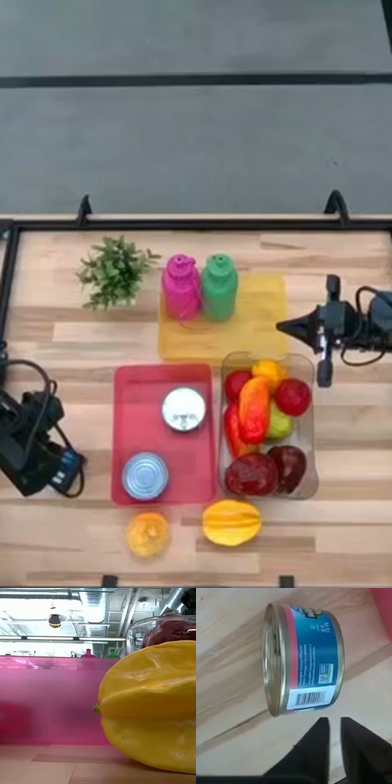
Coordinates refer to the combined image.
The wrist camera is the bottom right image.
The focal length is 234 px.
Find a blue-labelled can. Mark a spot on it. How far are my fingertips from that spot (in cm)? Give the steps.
Where the fingertips would meet: pixel (337, 726), depth ≈ 11.0 cm
Blue-labelled can: pixel (300, 659), depth ≈ 14.6 cm
Forward = object depth − fingertip depth = 14.6 − 11.0 = 3.6 cm
Right of the fingertips ≈ -1.9 cm
Down from the fingertips ≈ -3.6 cm
Distance = √(forward² + right² + down²) = √(3.6² + (-1.9)² + (-3.6)²) = 5.4 cm
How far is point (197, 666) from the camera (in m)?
0.206
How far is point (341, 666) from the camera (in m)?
0.159
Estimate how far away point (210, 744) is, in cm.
24.0
